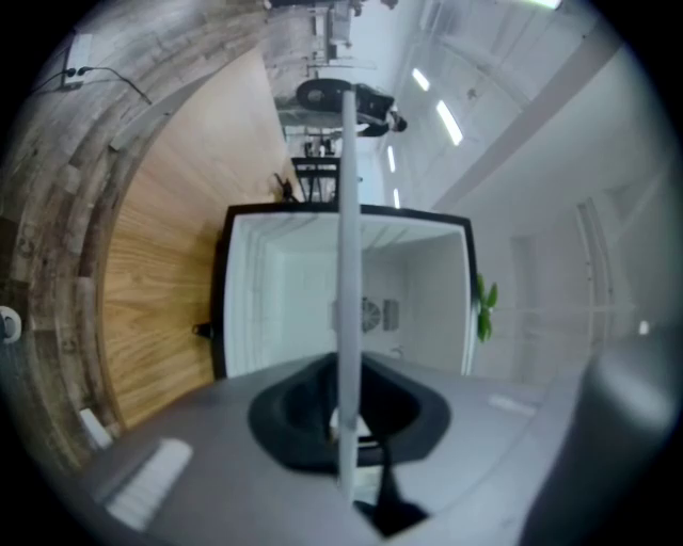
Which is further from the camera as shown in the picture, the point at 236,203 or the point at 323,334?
the point at 323,334

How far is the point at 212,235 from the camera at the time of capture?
0.235 m

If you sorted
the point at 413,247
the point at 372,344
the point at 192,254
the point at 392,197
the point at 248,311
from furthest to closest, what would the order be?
the point at 392,197, the point at 372,344, the point at 413,247, the point at 248,311, the point at 192,254

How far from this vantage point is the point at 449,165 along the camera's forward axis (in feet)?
7.680

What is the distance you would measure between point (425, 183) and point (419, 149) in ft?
3.069

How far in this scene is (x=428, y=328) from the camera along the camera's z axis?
1.110 ft

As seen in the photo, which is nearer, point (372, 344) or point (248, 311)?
point (248, 311)

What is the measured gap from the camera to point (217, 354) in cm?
21.1

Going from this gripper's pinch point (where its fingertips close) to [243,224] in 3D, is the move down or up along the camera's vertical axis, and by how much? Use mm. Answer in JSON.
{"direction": "up", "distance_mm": 134}

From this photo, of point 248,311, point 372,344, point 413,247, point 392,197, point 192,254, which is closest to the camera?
point 192,254

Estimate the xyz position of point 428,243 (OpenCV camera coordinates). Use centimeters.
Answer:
(18.8, -6.0, 32.5)

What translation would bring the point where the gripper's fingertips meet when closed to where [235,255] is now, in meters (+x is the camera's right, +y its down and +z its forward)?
(-0.187, -0.080, 0.130)

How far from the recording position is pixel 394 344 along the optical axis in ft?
1.381

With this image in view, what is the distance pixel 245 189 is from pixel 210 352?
0.355 metres

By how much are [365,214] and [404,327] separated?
0.341m

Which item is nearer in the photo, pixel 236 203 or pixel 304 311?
pixel 236 203

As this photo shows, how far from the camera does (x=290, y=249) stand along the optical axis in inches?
15.86

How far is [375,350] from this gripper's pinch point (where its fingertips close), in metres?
0.358

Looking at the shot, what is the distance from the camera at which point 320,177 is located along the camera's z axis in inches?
44.25

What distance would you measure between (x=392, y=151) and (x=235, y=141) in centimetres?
569.9

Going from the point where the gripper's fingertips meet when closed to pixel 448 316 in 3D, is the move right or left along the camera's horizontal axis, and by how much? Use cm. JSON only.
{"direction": "right", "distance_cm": 20.2}

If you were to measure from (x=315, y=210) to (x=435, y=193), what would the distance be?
365.4 cm

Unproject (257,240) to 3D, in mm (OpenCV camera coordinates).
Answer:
(-167, -61, 294)

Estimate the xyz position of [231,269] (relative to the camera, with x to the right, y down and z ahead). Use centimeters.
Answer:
(-18.1, -0.3, 23.2)

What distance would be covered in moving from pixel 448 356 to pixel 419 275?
0.200 m

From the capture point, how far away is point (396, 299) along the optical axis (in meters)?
0.439

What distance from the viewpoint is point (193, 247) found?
0.193 meters
